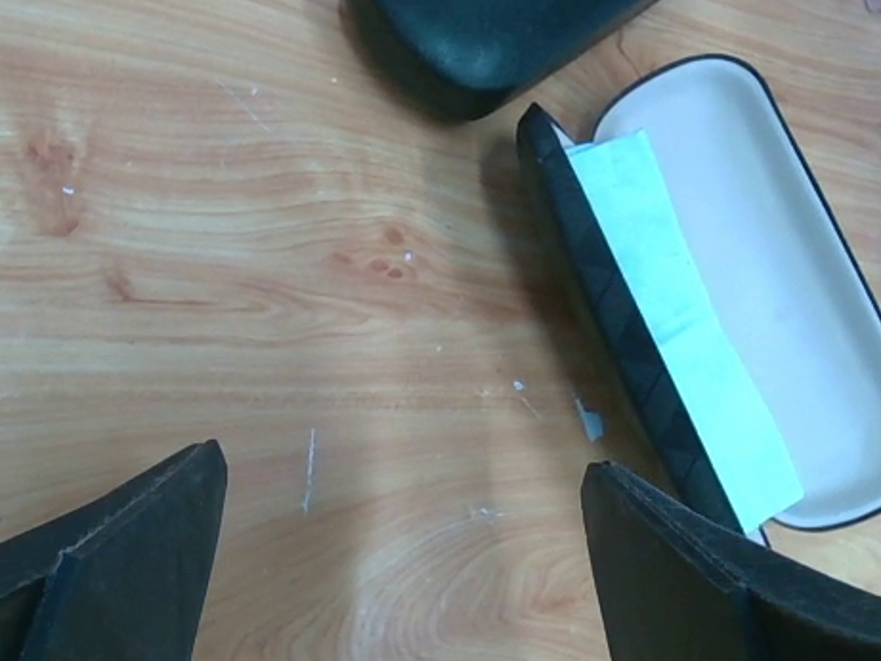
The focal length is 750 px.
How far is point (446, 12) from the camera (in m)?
0.204
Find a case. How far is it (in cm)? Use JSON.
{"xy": [801, 318], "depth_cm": 24.9}
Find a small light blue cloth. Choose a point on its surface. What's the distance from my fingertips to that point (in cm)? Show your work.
Where the fingertips would meet: at (399, 474), depth: about 14.9 cm
Small light blue cloth: at (618, 172), depth: about 23.7 cm
Ahead = object depth - fingertip depth = 23.7 - 14.9 = 8.8 cm
Right of the fingertips: about 6.9 cm
Down from the fingertips: about -8.5 cm
Straight-line distance = sqrt(ahead^2 + right^2 + down^2) = sqrt(8.8^2 + 6.9^2 + (-8.5)^2) = 14.0 cm
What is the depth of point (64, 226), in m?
0.181
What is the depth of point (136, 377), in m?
0.182
